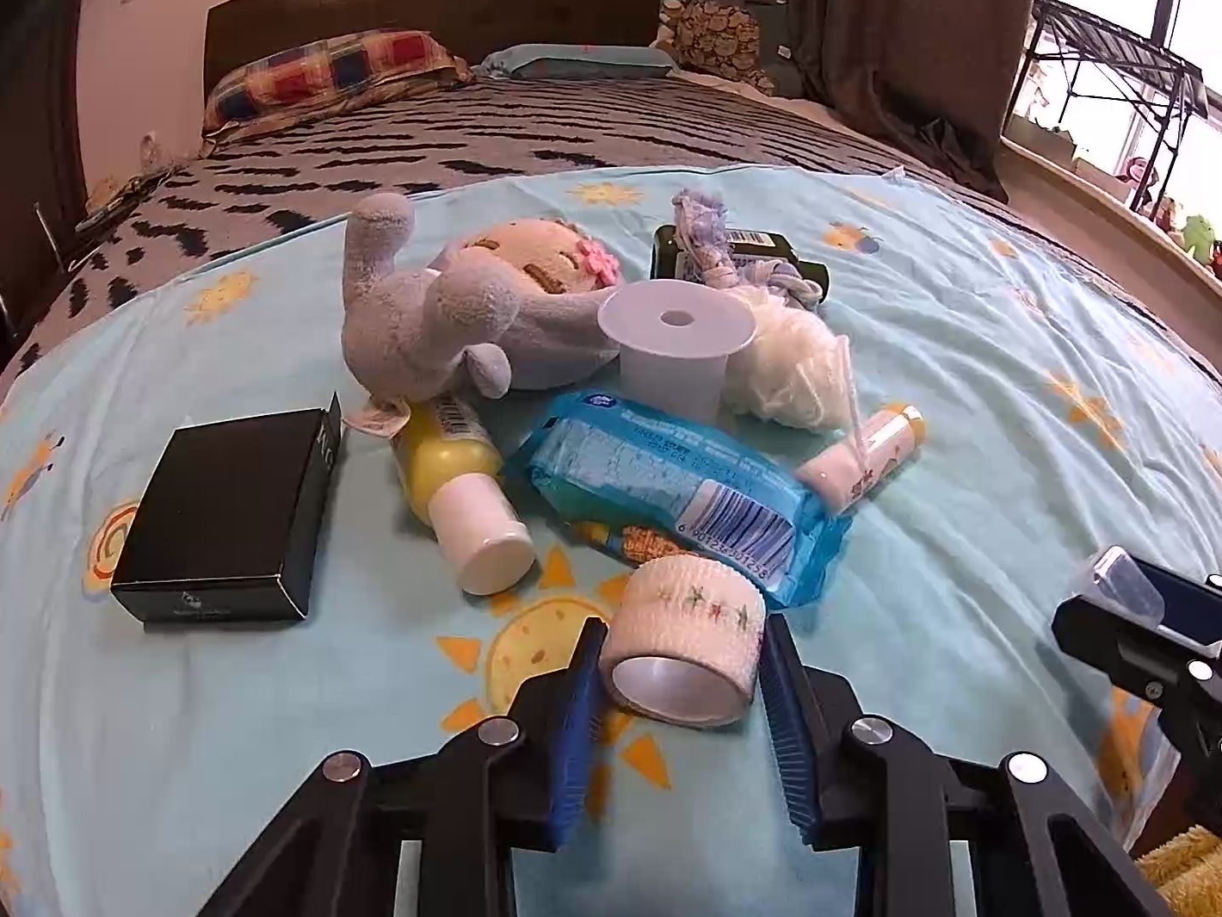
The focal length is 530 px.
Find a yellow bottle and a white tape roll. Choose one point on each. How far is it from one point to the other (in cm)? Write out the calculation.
Yellow bottle: pixel (463, 487), depth ≈ 13.1 cm
White tape roll: pixel (687, 647), depth ≈ 9.7 cm
Offset in the image plane ≈ 6.6 cm
Depth offset = 13.1 − 9.7 = 3.4 cm
Total distance = √(offset in the image plane² + depth offset²) = √(6.6² + 3.4²) = 7.4 cm
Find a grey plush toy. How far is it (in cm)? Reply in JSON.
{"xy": [454, 315], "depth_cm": 11.0}
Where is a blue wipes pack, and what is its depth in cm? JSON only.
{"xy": [678, 487], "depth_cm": 13.6}
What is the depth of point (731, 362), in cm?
16.5
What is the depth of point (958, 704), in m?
0.121
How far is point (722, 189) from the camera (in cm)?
38.2
